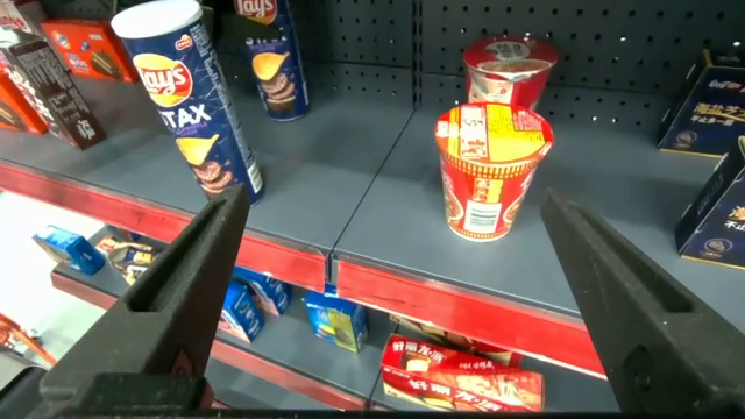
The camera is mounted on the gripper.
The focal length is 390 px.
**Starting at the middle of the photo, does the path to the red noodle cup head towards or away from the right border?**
towards

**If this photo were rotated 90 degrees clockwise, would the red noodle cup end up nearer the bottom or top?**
bottom

